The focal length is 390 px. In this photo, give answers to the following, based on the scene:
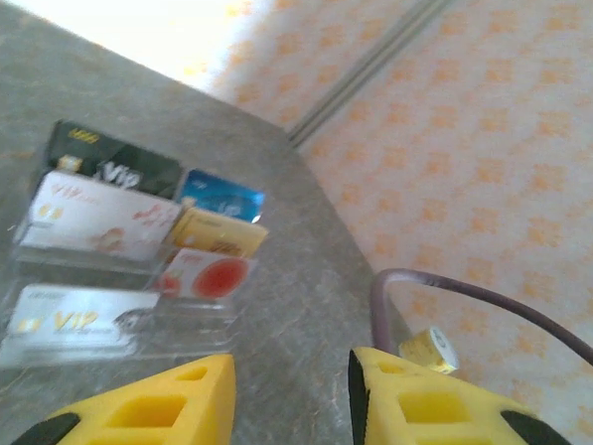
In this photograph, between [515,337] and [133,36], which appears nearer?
[133,36]

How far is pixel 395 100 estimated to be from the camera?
842 mm

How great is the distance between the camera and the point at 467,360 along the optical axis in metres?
0.720

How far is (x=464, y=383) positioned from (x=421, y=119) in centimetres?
80.7

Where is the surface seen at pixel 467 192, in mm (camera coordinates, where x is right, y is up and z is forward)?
(325, 58, 746)

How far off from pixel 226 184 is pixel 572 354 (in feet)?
2.086

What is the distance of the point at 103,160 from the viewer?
10.20 inches

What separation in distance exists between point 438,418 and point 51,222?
25.4 centimetres

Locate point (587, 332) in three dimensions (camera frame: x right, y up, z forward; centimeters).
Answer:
(46.5, -17.6, 62.5)

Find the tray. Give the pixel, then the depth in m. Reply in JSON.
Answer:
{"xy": [191, 328], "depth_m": 0.358}

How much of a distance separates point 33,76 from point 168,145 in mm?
166

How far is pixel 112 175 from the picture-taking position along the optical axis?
26.6 cm

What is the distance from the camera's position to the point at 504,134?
71.9 cm

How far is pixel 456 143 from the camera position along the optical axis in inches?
30.13

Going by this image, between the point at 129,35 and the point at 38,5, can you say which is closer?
the point at 38,5

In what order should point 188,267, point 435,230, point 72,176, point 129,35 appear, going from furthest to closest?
point 435,230 → point 129,35 → point 188,267 → point 72,176

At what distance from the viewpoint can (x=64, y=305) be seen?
0.245 meters

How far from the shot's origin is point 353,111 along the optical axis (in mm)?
897
